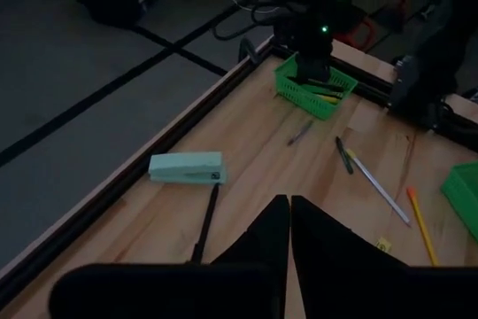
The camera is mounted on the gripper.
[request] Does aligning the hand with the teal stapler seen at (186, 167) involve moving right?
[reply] no
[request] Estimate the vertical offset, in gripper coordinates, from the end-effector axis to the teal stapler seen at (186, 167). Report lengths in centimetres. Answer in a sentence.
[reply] Shift 10.0 centimeters down.
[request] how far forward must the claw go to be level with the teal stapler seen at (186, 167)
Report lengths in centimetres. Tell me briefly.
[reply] Estimated 31.1 centimeters.
